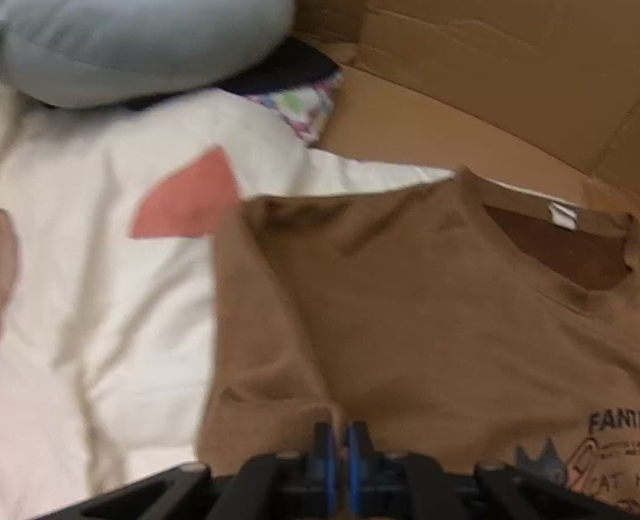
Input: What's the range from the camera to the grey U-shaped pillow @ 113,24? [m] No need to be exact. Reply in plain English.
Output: Roughly 0.25 m.
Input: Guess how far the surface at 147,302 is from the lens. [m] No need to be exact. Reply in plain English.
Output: Close to 0.27 m.
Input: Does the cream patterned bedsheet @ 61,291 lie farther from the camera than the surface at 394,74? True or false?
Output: false
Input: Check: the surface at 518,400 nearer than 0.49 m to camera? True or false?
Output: true
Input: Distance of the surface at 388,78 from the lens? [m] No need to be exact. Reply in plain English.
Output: Maybe 0.51 m.
